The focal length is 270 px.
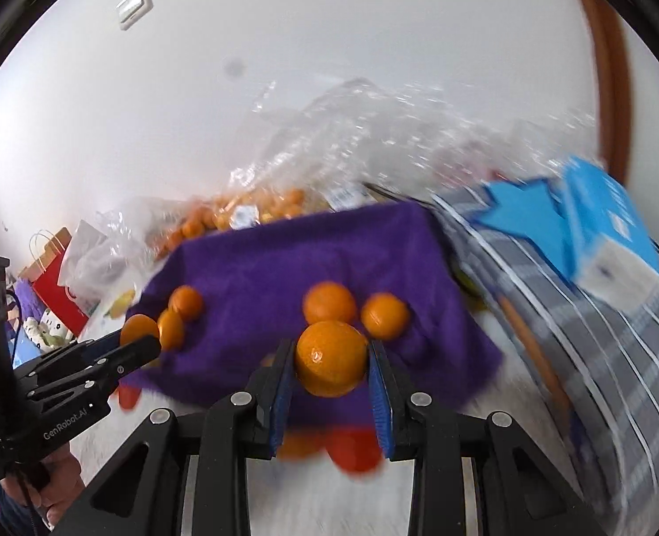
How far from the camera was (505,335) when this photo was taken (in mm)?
173

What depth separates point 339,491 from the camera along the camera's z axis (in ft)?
0.41

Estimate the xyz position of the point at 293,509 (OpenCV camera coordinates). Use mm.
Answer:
(-23, 150, 119)

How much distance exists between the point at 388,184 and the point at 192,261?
0.922ft

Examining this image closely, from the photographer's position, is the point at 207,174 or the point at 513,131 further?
the point at 207,174

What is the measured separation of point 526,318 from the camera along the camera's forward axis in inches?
5.55

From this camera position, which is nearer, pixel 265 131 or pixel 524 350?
pixel 524 350

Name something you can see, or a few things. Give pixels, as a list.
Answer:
- blue box (609,234)

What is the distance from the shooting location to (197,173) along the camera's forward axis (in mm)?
471

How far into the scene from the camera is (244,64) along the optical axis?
331 millimetres

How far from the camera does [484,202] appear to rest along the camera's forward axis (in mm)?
225

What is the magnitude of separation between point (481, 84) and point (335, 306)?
39.4 centimetres

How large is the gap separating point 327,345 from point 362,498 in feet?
0.36

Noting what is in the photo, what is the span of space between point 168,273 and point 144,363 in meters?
0.21

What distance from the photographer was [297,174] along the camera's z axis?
0.39 metres

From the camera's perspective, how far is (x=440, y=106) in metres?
0.31

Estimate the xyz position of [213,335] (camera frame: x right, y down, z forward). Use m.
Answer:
(-0.115, 0.066, 0.248)

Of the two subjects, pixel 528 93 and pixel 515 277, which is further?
pixel 528 93
